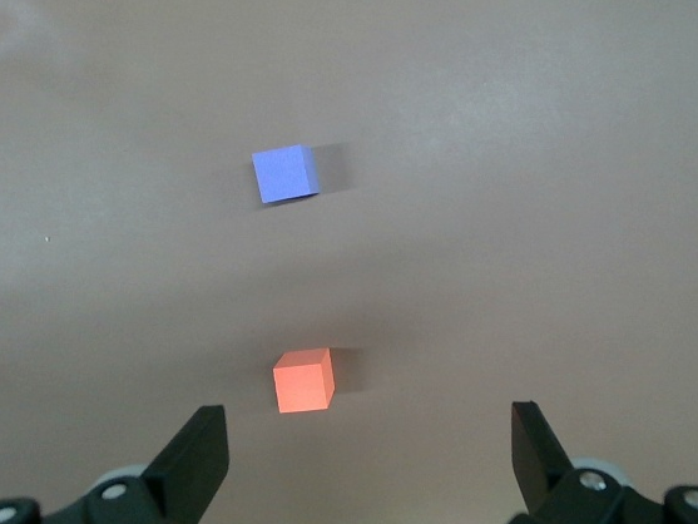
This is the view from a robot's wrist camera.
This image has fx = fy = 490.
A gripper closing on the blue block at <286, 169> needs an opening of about 7 cm.
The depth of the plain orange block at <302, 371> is 61 cm.
